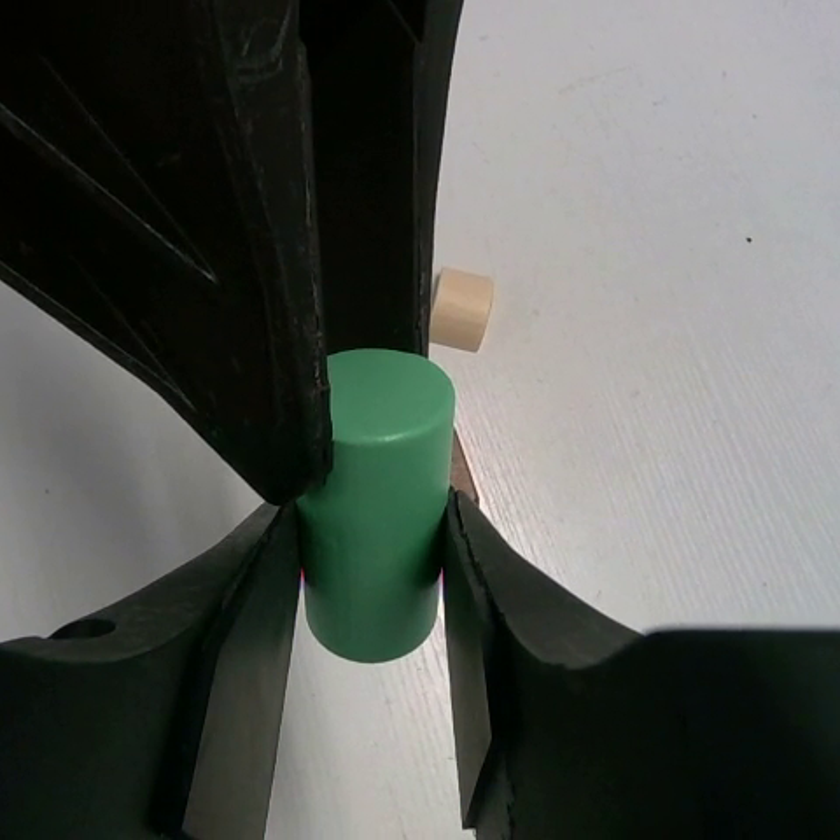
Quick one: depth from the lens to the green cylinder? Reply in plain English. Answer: Somewhere near 120 mm.
